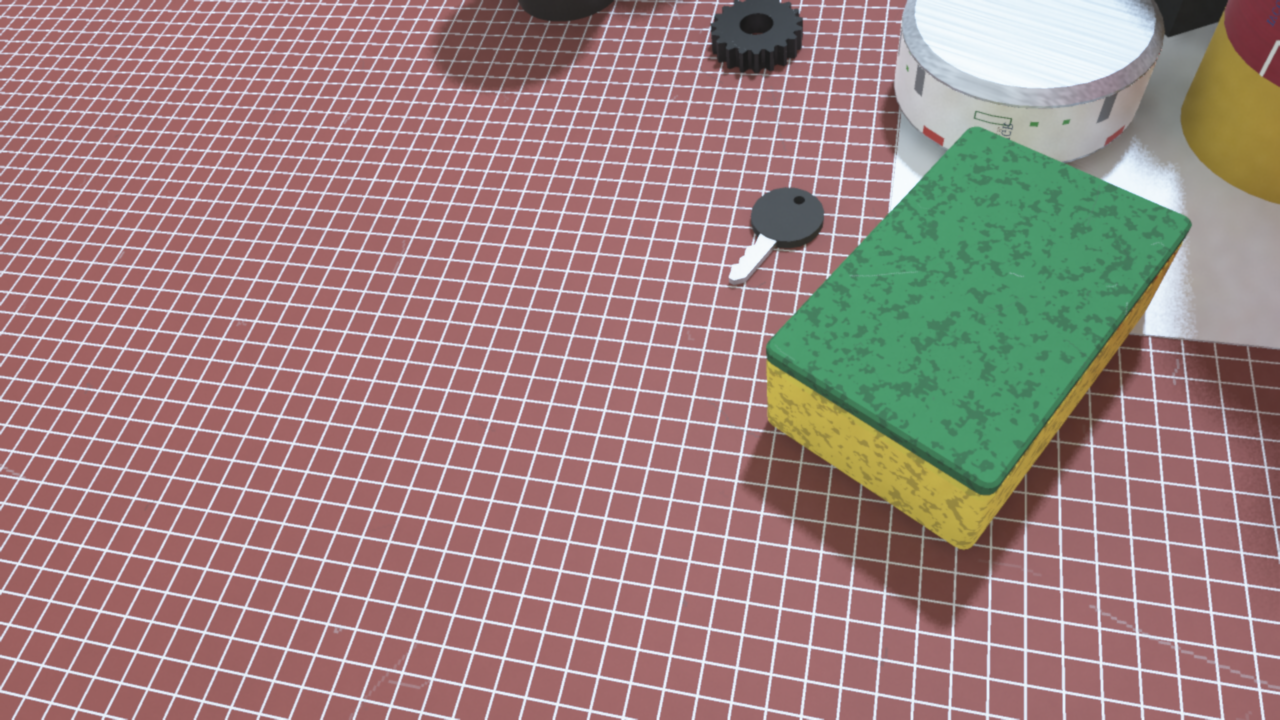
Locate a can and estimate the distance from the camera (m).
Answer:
[1027,70], 0.304 m

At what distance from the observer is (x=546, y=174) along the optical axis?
1.168ft

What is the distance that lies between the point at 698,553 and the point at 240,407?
0.531 feet

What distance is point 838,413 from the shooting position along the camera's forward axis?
0.25m

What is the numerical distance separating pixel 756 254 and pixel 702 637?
5.13 inches

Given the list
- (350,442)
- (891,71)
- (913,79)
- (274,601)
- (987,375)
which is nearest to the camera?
(987,375)

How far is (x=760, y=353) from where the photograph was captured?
0.30 m

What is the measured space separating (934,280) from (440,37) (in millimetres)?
259

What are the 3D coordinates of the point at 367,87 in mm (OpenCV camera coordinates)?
(-116, -116, 399)

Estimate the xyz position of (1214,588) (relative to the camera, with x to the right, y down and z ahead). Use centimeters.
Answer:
(14.8, 5.9, 24.1)

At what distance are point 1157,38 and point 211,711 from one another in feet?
1.16

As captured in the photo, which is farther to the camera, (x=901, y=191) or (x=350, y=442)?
(x=901, y=191)

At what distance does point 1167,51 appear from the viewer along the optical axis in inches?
13.78

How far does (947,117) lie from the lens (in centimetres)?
32.0

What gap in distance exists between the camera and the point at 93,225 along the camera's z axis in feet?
1.22

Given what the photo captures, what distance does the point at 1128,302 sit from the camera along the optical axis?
0.801 feet

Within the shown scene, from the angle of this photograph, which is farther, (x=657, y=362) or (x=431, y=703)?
(x=657, y=362)

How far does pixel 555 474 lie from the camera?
0.28m

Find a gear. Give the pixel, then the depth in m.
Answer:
[759, 47], 0.367 m
